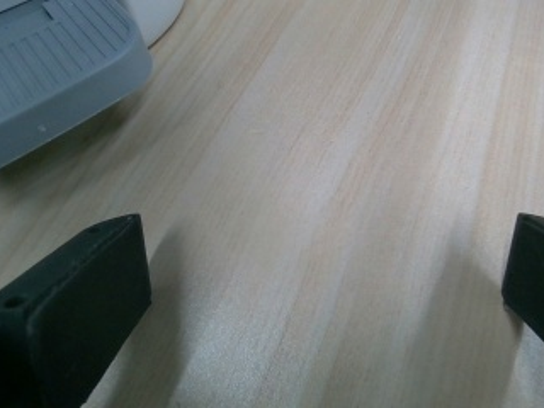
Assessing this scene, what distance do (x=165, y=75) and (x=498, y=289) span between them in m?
0.127

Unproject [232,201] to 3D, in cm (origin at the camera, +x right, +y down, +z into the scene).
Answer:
(-1.2, -0.1, 11.0)

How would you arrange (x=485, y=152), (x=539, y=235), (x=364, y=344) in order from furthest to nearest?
(x=485, y=152) → (x=364, y=344) → (x=539, y=235)

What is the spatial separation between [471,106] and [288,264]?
0.086 meters

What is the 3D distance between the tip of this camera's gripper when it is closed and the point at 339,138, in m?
0.030

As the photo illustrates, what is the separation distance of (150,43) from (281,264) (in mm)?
94

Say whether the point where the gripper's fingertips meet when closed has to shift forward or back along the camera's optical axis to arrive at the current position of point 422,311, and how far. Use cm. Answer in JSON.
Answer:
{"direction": "back", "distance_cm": 1.9}

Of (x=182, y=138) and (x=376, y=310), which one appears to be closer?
(x=376, y=310)

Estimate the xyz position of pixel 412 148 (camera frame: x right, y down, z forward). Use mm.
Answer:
(45, -18, 117)

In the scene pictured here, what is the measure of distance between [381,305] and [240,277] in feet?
0.124

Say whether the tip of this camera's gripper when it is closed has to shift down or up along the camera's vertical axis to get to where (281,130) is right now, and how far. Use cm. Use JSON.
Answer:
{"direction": "up", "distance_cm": 3.2}

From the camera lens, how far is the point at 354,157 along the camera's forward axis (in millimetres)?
116

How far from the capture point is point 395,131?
12.1 centimetres

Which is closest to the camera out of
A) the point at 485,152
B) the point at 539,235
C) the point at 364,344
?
the point at 539,235

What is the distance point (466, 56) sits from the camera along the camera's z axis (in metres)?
0.137

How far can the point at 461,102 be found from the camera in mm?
126

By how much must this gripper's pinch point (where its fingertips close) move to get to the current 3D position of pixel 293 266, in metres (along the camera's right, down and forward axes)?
(-0.009, 0.009, -0.013)

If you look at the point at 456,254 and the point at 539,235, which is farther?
the point at 456,254

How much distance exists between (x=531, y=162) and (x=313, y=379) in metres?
0.095

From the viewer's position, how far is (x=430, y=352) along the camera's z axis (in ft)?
0.292

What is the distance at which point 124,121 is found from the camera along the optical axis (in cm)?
12.5

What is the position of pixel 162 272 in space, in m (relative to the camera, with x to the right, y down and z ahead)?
(-0.029, 0.019, 0.100)

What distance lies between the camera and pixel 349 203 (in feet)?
0.356

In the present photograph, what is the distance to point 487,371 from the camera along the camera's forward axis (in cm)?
8.6

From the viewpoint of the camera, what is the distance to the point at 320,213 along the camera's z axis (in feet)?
0.352

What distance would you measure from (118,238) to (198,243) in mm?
31

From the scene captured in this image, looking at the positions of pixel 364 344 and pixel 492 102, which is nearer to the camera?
pixel 364 344
